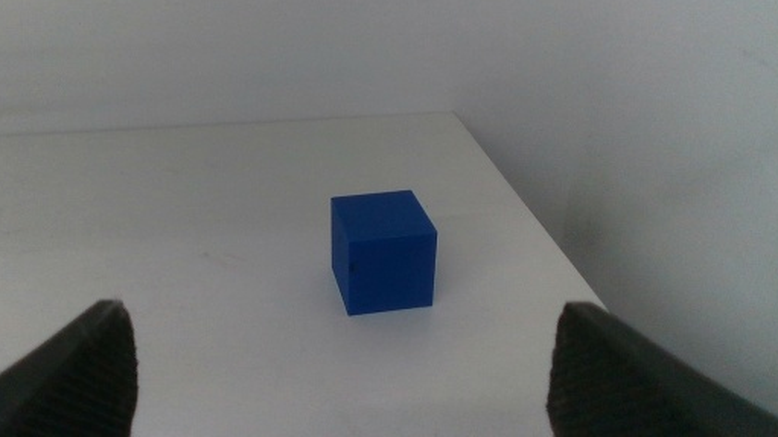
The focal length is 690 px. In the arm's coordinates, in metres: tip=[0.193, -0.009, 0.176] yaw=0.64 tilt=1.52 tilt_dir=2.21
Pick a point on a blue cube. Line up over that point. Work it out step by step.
Blue cube: at (382, 250)
Spot straight below the gripper: below the image
Error right in the image ≈ 0.033 m
Error up in the image ≈ 0.234 m
Image right, in the arm's axes = (cos(yaw), sin(yaw)) = (cos(0.64), sin(0.64)) = (0.802, 0.597)
Image up, in the arm's axes = (-sin(yaw), cos(yaw)) = (-0.597, 0.802)
Move = error right × image right + error up × image up = 0.033 × (0.802, 0.597) + 0.234 × (-0.597, 0.802) = (-0.113, 0.207) m
Target = tip + move = (0.193, -0.009) + (-0.113, 0.207) = (0.080, 0.198) m
Length of the move = √((-0.113)² + 0.207²) = 0.236 m
Already lined up (within 0.02 m)? 0.236 ≥ 0.02, so no
